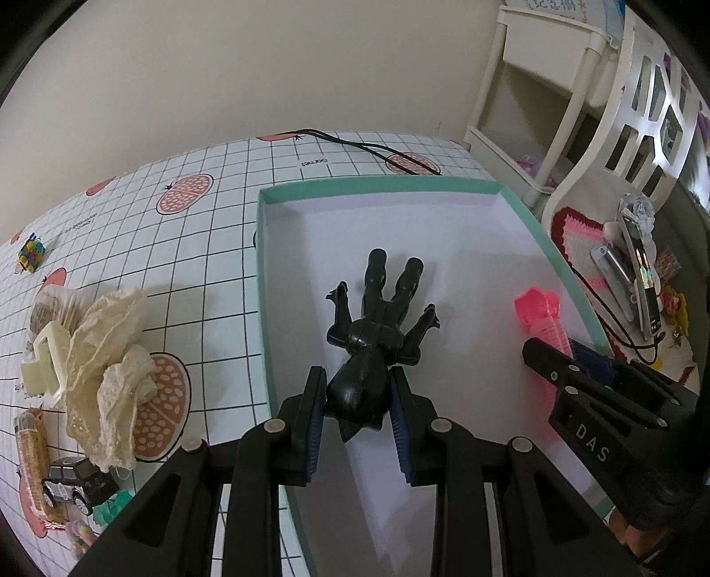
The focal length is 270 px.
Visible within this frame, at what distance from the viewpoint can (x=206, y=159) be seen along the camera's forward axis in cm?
26.5

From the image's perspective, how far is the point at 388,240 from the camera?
0.20 metres

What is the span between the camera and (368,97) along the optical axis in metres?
0.35

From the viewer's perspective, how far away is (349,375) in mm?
103

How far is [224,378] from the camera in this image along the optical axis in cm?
13.9

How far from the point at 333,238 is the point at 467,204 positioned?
0.14 m

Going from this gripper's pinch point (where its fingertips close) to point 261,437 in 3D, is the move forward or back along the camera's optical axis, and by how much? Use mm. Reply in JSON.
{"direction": "back", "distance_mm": 58}

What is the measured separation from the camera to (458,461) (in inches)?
2.42

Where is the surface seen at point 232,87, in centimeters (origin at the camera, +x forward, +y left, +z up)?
(27.8, 18.1, 32.3)

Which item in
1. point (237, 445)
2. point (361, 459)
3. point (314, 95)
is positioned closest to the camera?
point (237, 445)

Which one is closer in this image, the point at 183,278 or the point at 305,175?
the point at 183,278

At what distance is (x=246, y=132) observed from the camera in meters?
0.35

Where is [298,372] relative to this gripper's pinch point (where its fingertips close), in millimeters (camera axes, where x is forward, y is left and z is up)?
(13, 30, -2)

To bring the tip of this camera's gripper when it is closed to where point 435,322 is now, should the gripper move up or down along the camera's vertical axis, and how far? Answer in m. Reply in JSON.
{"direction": "up", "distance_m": 0.025}

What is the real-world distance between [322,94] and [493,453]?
46.4cm

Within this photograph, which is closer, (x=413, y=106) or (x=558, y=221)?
(x=558, y=221)

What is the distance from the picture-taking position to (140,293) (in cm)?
13.2

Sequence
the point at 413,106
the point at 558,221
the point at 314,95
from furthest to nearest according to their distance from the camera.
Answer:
the point at 413,106, the point at 314,95, the point at 558,221

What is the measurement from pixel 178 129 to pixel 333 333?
43.2 cm

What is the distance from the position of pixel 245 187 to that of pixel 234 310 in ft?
0.46

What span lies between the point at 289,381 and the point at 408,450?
85mm

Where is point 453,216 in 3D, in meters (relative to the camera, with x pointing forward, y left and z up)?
(0.225, -0.089, 0.079)

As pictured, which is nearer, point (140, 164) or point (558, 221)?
point (558, 221)

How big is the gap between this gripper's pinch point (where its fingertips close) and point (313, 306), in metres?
0.06

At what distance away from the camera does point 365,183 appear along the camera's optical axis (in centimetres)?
20.2

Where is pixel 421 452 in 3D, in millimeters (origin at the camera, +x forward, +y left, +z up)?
(71, -20, -44)

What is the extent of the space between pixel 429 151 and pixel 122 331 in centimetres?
37.8
